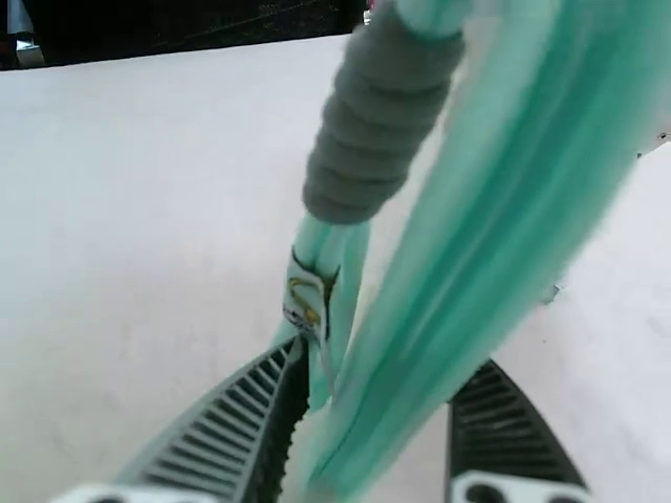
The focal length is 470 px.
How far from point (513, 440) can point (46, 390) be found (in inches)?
8.63

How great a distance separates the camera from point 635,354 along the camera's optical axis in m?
0.26

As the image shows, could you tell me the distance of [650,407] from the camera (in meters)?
0.24

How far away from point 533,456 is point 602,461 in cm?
17.4

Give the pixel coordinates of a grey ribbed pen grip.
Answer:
[377,116]

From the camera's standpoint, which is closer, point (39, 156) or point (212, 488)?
point (212, 488)

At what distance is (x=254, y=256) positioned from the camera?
0.898 feet

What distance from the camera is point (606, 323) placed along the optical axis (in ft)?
0.89

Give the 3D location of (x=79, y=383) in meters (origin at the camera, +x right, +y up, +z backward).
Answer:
(-0.123, -0.061, -0.226)

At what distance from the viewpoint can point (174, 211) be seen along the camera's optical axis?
0.967ft

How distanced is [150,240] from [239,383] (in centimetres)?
20.0

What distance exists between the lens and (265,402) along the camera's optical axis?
101 mm

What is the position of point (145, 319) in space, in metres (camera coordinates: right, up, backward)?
(-0.101, -0.034, -0.248)

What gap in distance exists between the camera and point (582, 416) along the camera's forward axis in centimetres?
23.6

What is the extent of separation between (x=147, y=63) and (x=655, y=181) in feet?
1.34

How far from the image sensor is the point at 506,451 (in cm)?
8.5

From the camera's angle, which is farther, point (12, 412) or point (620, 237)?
point (620, 237)

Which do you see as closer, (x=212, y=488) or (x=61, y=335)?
(x=212, y=488)
